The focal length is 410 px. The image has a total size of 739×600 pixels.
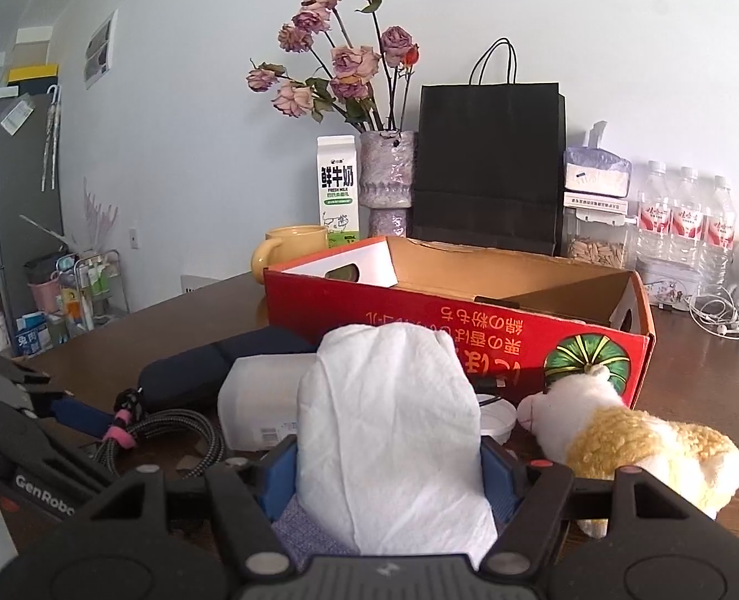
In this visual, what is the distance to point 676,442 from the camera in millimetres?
136

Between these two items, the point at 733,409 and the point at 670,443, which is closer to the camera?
the point at 670,443

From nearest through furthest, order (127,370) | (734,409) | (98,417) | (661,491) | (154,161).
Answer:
(661,491)
(98,417)
(734,409)
(127,370)
(154,161)

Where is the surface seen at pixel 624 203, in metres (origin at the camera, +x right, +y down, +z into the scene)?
(0.356, -0.147, 0.489)

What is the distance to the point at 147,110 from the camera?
1.30m

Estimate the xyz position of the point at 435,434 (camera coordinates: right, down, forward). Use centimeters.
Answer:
(2.2, 4.5, 13.0)

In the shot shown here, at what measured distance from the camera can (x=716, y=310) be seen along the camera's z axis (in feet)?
1.50

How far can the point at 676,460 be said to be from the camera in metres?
0.13

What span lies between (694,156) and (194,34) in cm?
143.8

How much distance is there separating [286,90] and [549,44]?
489 mm

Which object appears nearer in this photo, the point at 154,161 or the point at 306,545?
the point at 306,545

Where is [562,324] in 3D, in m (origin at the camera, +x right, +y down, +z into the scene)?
(0.122, 0.013, 0.239)

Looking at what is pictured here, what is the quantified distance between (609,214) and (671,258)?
0.16 meters

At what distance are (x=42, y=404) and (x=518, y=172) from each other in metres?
0.66

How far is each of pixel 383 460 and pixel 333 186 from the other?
0.67 metres

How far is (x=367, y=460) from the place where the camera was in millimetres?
123

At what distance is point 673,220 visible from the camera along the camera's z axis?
1.737 ft

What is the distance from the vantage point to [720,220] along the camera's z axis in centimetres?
48.0

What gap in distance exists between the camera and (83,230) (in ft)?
6.23

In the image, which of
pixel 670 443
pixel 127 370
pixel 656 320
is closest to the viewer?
pixel 670 443

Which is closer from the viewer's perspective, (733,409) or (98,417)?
(98,417)

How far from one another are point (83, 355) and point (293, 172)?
73.6 centimetres

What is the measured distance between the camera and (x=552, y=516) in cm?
6.3
